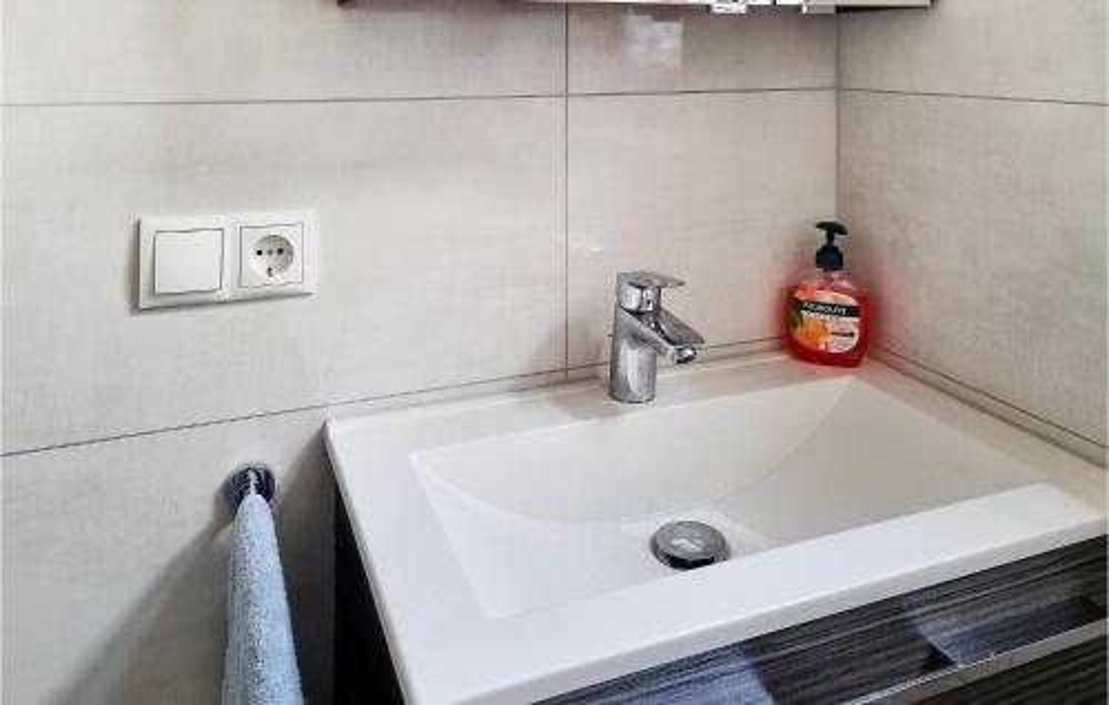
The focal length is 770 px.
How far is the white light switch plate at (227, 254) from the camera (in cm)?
77.4
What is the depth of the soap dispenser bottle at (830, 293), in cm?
99.6
